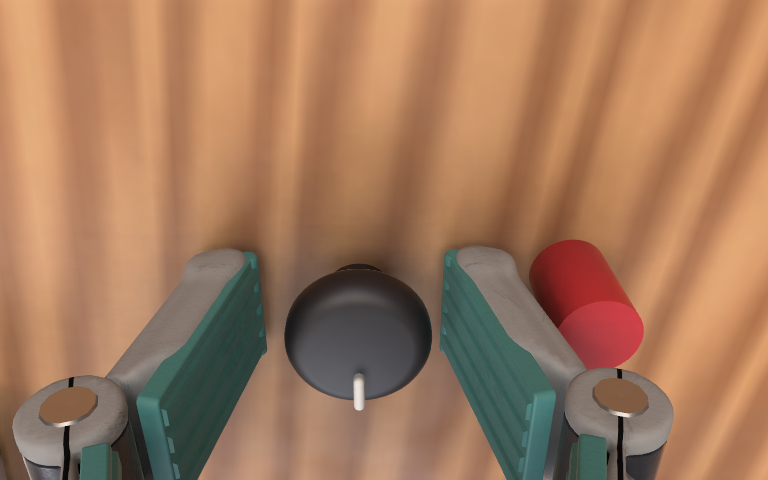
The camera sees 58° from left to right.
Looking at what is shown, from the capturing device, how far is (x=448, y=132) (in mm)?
128

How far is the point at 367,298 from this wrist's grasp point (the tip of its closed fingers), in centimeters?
1.5

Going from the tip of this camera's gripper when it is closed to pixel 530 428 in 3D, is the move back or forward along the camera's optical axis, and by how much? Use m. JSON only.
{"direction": "back", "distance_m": 0.031}

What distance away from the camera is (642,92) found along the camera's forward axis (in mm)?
125

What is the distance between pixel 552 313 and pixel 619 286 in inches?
0.54

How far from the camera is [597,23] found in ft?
0.389

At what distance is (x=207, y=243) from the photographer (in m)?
0.138

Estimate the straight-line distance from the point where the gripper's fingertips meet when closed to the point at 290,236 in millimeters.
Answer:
22

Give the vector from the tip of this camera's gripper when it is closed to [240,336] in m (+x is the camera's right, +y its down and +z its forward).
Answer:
(-0.021, 0.001, -0.005)

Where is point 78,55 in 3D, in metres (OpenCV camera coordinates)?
(-0.053, -0.032, 0.119)

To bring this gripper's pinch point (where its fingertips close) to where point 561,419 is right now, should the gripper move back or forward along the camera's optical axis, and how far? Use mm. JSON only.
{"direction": "back", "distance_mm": 25}

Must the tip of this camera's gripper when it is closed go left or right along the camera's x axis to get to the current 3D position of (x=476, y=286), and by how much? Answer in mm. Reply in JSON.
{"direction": "right", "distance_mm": 23}

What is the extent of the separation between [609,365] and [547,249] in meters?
0.026

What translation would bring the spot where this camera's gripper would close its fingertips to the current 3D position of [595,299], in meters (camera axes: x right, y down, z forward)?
(0.044, -0.007, -0.014)

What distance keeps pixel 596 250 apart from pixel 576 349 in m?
0.023

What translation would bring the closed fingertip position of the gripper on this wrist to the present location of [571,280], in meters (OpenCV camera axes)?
(0.041, -0.010, -0.007)

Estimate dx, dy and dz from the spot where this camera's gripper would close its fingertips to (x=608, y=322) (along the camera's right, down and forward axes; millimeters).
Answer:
(46, -3, -12)

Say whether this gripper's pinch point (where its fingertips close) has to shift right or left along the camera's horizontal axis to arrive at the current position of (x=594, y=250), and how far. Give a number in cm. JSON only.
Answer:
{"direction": "right", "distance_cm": 4.8}

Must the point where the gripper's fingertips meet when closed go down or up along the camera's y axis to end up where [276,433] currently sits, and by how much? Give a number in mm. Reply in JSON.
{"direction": "down", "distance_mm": 29}

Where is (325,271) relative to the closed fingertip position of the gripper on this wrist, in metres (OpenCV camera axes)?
(-0.006, -0.011, 0.007)
